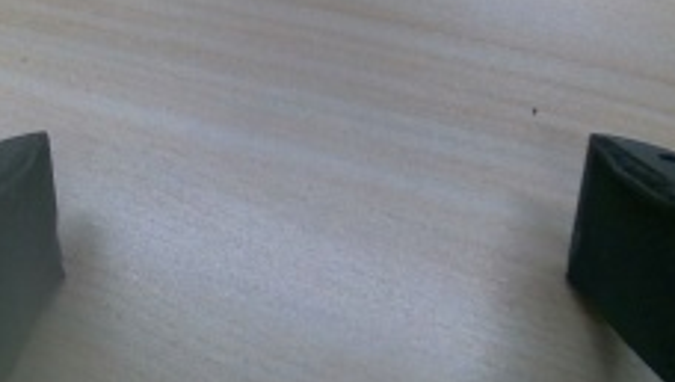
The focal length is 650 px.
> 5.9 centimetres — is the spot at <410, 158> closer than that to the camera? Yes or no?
No.
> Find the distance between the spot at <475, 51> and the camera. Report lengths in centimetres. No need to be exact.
16 centimetres.
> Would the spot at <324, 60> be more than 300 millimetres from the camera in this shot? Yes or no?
No.
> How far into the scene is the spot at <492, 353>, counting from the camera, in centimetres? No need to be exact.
13 centimetres.
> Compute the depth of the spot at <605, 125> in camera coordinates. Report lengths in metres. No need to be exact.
0.15 metres.
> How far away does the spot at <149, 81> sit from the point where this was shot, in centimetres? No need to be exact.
15 centimetres.
